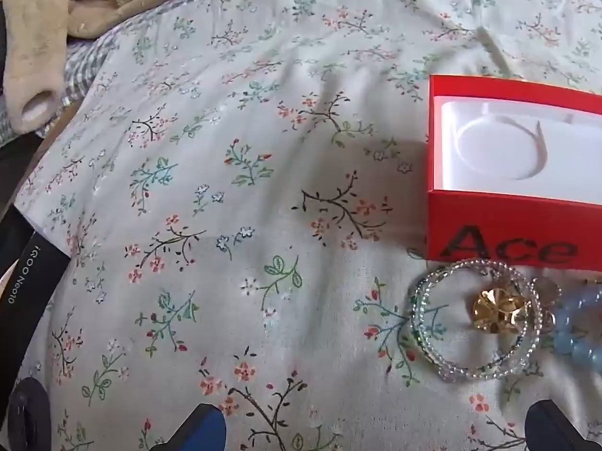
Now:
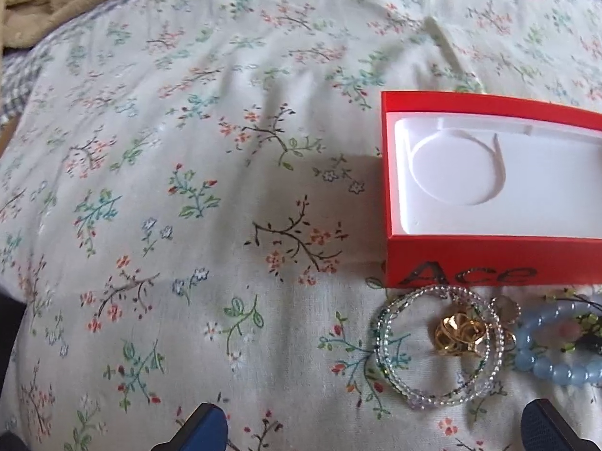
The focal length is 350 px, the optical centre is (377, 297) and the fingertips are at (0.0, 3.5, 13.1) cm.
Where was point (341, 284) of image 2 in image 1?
[382, 251]
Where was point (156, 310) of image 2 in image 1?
[198, 264]
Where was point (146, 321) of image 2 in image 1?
[186, 273]
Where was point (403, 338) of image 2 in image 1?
[440, 308]
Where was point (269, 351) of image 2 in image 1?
[303, 310]
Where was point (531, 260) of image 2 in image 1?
[570, 233]
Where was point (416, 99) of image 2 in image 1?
[463, 85]
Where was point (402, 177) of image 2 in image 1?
[448, 151]
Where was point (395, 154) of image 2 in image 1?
[442, 130]
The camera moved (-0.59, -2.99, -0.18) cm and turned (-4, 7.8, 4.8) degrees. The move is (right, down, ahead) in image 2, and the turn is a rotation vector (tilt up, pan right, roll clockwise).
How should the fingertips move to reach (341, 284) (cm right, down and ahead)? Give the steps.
In image 1: (382, 251)
Lens distortion: small
Corrected for the turn = (382, 251) rotated by (4, -7.8, -4.8) degrees = (329, 227)
Shift in y = 227 - 284 = -57 px
Pixels from centre = 227 - 297 = -70 px
Depth = (focal length * move down - pixels from centre * move ahead) / shift = (350 * (-2.99) - (-70) * (-0.18)) / (-57) = (-1046.5 - 12.6) / (-57) = -1059.1 / (-57) = 18.6 cm
Right of the camera = (x - centre x) * depth / focal length = (341 - 377) * 18.6 / 350 = -1.9 cm
Down from the camera = (y - centre y) * depth / focal length = (284 - 297) * 18.6 / 350 = -0.7 cm
From the fingertips = (right, down, depth) - fingertips = (-1.9, -0.7, 18.6) - (0.0, 3.5, 13.1) = (-1.9, -4.2, 5.5) cm
Between the fingers? no
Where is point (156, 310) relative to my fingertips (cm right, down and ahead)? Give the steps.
In image 1: (198, 264)
Lens distortion: too large to triangulate
Depth ≈ 17.1 cm
Right of the camera ≈ -12.6 cm
Down from the camera ≈ 0.8 cm
From the fingertips = (right, down, depth) - fingertips = (-12.6, 0.8, 17.1) - (0.0, 3.5, 13.1) = (-12.6, -2.7, 4.0) cm
Between the fingers? no
